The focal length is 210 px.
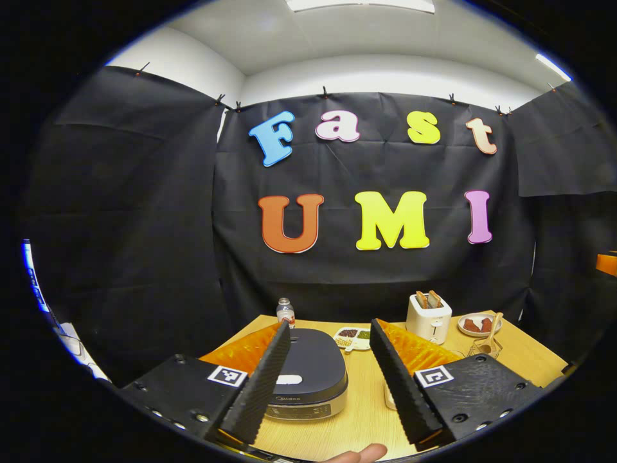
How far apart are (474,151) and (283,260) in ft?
4.091

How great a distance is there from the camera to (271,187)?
101.1 cm

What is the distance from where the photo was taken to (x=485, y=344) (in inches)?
12.01

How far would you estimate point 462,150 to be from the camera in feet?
2.640

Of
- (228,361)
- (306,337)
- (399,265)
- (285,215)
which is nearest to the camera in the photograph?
(228,361)

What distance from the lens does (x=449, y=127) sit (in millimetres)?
833

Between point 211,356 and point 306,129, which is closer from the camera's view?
point 211,356

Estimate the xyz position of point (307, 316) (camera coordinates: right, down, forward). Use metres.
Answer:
(-0.015, 0.464, 0.921)

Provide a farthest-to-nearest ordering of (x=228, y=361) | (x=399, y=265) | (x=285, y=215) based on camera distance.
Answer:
1. (x=285, y=215)
2. (x=399, y=265)
3. (x=228, y=361)

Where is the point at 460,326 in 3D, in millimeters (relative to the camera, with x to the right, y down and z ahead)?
(555, 415, 531)

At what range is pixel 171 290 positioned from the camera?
0.745 m

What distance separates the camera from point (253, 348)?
10.3 cm

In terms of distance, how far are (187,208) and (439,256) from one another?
1240mm

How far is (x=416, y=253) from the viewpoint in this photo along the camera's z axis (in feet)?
2.800

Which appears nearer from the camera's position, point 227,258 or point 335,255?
point 335,255

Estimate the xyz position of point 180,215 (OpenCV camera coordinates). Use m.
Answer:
(-0.611, -0.085, 0.837)

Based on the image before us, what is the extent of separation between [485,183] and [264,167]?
47.21 inches

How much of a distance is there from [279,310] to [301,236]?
41.8cm

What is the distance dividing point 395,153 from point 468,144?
47.7 centimetres

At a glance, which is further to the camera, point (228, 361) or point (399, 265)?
point (399, 265)

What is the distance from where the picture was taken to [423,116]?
86.9 centimetres

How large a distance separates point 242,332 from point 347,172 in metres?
0.945

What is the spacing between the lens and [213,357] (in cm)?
8.7
